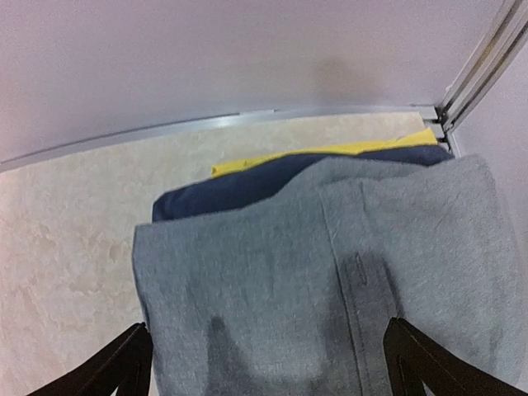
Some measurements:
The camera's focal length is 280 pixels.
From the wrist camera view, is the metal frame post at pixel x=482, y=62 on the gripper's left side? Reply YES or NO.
NO
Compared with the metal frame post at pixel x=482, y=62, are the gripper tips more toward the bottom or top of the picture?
bottom
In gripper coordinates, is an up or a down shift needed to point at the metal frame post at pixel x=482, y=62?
up
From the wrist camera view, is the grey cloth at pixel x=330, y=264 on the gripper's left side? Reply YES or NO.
NO
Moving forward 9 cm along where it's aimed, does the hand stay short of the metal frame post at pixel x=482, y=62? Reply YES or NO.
YES
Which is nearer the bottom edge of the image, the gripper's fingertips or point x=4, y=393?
point x=4, y=393
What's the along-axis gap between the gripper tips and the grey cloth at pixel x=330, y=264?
around 0.059 m
